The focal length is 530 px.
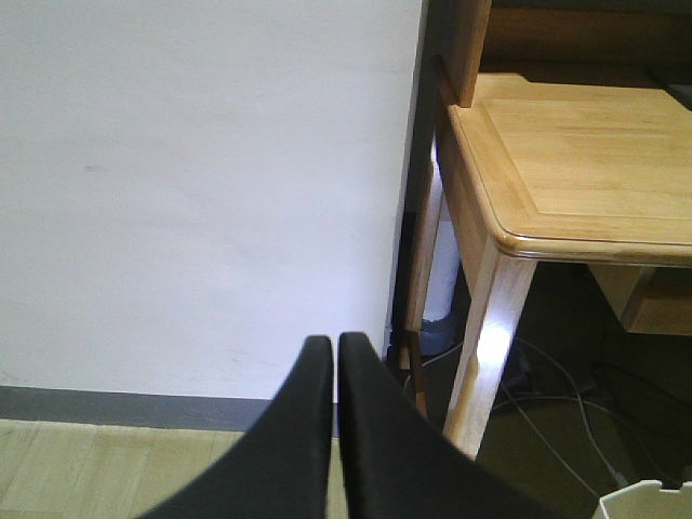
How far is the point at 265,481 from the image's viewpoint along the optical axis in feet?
0.21

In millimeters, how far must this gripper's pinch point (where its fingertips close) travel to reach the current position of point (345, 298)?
808

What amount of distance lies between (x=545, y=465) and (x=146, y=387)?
83.9 centimetres

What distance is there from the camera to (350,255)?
869 mm

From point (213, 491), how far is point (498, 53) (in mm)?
930

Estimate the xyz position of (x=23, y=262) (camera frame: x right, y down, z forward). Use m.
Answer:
(-0.525, 0.044, 0.908)

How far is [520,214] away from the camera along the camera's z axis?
0.51 metres

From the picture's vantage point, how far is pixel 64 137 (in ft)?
2.52

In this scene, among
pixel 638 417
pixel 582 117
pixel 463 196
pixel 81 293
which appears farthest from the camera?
pixel 638 417

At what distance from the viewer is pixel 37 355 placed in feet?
3.43

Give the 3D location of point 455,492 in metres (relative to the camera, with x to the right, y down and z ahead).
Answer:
(0.014, 0.030, 0.062)

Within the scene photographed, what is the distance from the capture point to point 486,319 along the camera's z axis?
562mm

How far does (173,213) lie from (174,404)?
0.47 m

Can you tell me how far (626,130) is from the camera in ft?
2.19

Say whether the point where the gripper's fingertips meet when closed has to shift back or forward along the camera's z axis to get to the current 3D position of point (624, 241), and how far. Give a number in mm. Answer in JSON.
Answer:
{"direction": "forward", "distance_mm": 355}

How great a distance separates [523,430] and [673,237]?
838 mm

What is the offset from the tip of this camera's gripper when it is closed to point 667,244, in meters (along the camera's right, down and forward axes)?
(0.294, -0.023, 0.355)

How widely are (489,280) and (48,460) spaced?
98.7cm

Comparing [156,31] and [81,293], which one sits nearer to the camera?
[156,31]

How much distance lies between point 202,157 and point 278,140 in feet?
0.38

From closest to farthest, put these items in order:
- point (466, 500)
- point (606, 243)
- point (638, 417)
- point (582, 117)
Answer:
point (466, 500) → point (606, 243) → point (582, 117) → point (638, 417)

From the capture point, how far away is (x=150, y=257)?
888 millimetres

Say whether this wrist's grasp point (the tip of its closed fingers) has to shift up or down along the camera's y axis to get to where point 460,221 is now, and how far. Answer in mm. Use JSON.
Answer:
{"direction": "up", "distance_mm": 49}

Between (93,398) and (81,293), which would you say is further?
(93,398)

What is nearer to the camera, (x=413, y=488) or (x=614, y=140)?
(x=413, y=488)

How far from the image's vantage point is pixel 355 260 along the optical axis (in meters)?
0.87

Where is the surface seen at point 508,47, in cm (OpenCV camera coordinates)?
(28.4, -30.9, 87.7)
